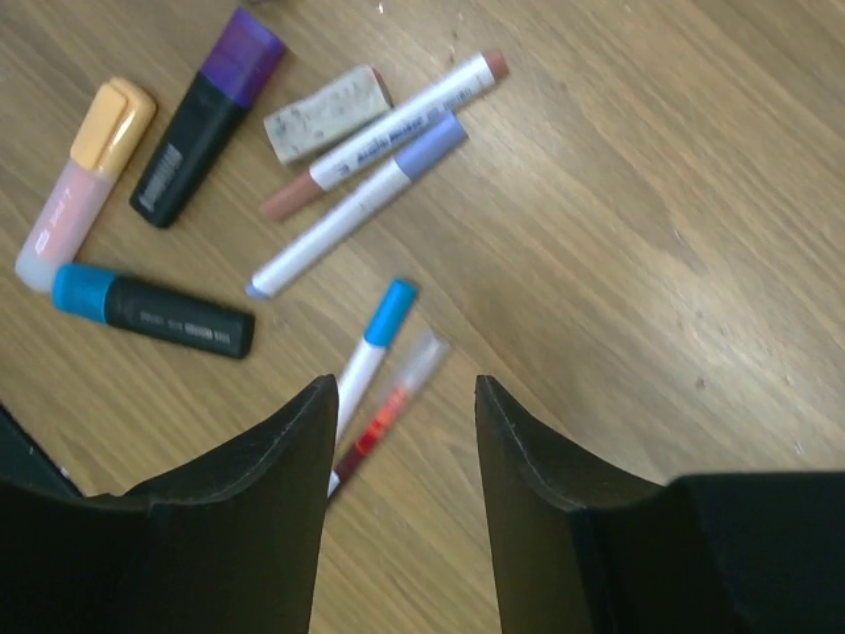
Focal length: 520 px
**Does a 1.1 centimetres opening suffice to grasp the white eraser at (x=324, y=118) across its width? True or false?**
false

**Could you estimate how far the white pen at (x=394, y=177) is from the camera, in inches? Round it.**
9 inches

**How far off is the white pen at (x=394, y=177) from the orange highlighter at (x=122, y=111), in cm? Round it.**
13 centimetres

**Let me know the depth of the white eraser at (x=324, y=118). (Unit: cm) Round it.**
22 centimetres

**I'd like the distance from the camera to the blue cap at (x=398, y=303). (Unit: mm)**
230 millimetres

